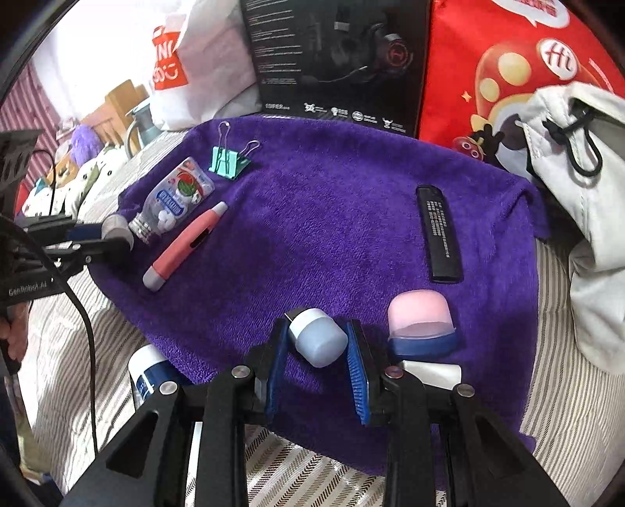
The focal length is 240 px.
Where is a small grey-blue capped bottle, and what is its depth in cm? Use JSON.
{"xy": [318, 335], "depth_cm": 10.4}
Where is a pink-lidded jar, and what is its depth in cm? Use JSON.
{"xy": [422, 324], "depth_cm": 10.6}
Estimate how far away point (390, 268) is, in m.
0.143
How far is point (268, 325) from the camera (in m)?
0.133
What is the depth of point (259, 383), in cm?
7.0
